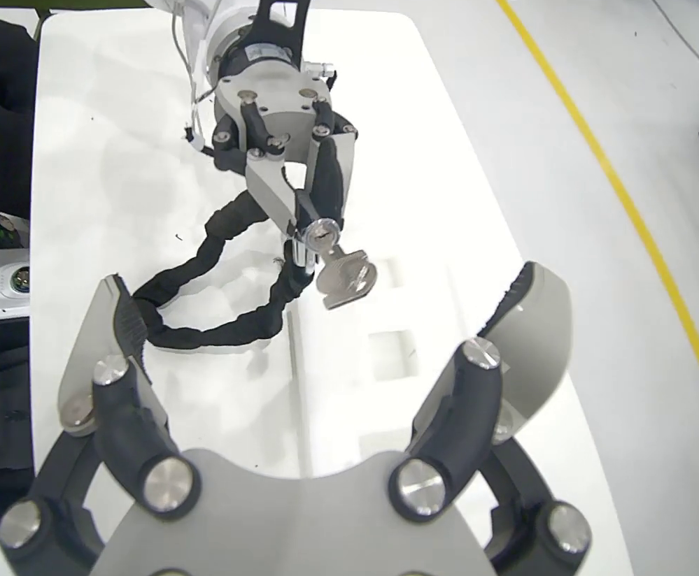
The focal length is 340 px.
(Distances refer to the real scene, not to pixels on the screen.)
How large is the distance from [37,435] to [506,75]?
7.211ft

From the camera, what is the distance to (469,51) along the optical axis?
1.696 metres

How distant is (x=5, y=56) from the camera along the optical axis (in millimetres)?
417

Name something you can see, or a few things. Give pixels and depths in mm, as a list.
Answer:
- bench (432, 145): 512 mm

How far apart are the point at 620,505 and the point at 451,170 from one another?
1.389m

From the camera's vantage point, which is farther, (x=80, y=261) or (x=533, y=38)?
(x=533, y=38)

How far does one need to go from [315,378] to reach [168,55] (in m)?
0.483

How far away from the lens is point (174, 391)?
32.5cm

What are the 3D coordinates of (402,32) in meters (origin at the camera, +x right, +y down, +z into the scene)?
(0.095, -0.455, 0.567)

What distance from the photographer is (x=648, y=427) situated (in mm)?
1357

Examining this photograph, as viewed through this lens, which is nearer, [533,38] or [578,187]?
[578,187]

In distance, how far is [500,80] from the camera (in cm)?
169.5

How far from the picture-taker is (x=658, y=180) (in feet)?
6.097

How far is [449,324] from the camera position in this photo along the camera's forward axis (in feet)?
1.336

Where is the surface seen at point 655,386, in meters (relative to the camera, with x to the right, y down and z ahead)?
(1.200, 0.391, 1.423)

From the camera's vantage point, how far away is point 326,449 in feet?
1.070

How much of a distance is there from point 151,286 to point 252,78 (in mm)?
232
